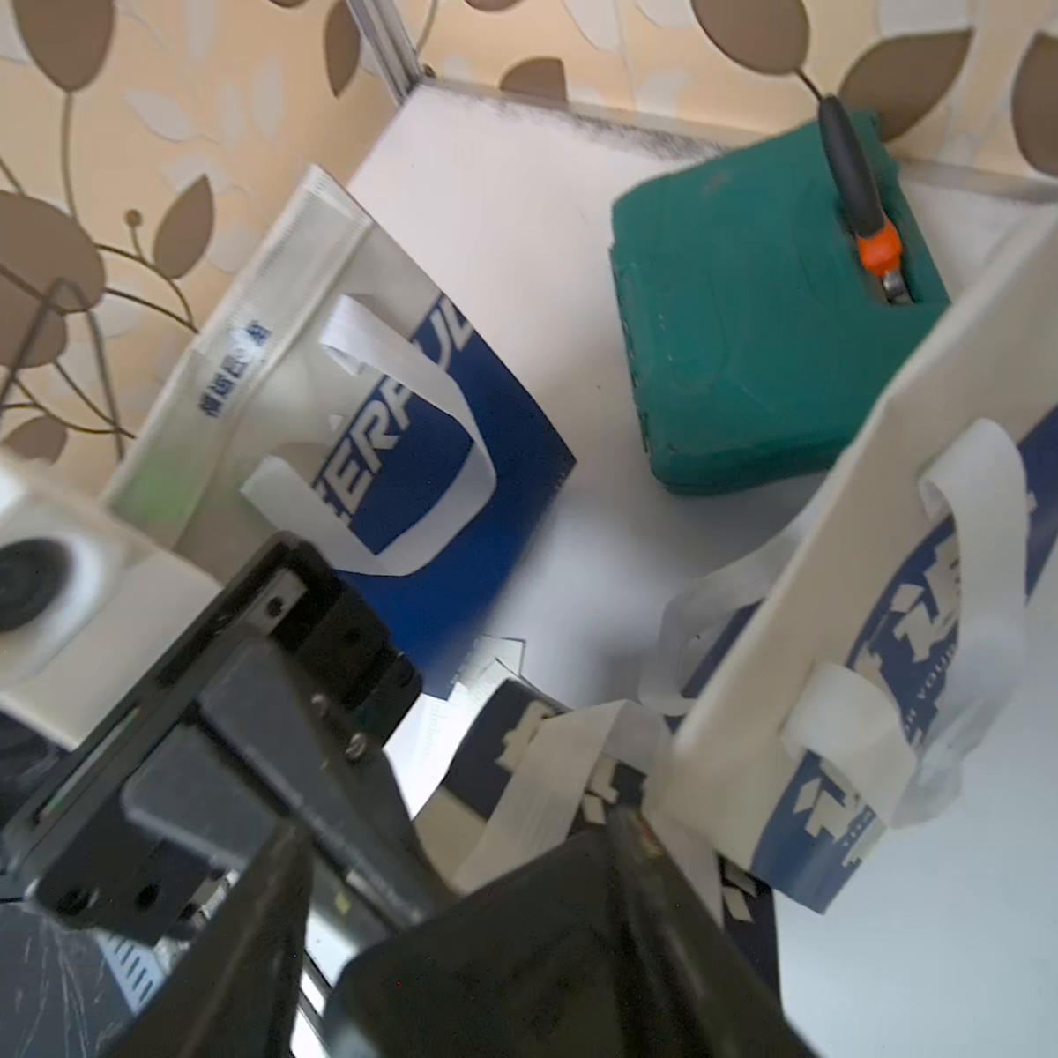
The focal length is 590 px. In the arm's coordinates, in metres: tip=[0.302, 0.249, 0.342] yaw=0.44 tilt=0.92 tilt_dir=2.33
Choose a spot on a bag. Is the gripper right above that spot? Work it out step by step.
Bag: at (345, 424)
Where the gripper would land: (642, 802)
Gap right in the picture ≈ -0.098 m
Gap up in the picture ≈ 0.158 m
Picture right, in the arm's axes = (cos(yaw), sin(yaw)) = (cos(0.44), sin(0.44)) = (0.905, 0.426)
Picture up, in the arm's axes = (-sin(yaw), cos(yaw)) = (-0.426, 0.905)
Move = gap right × picture right + gap up × picture up = -0.098 × (0.905, 0.426) + 0.158 × (-0.426, 0.905) = (-0.156, 0.101) m
Target = tip + move = (0.302, 0.249) + (-0.156, 0.101) = (0.146, 0.350) m
Length of the move = √((-0.156)² + 0.101²) = 0.186 m
Lined up (within 0.02 m)? 0.186 ≥ 0.02, so no
